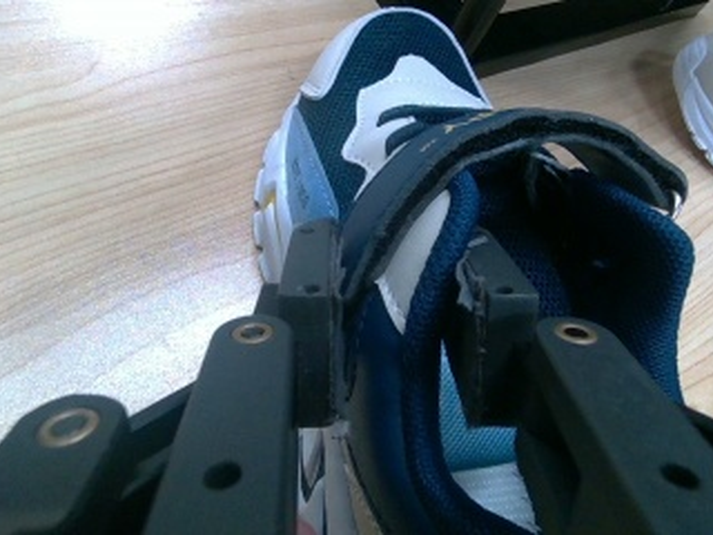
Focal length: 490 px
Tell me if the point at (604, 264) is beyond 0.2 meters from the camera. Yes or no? no
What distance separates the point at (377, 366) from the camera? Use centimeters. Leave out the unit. 9
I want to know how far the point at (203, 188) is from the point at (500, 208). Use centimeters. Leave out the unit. 11
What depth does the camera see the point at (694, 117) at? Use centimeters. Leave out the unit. 27
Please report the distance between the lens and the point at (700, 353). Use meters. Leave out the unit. 0.21
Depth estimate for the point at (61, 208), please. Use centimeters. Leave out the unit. 16
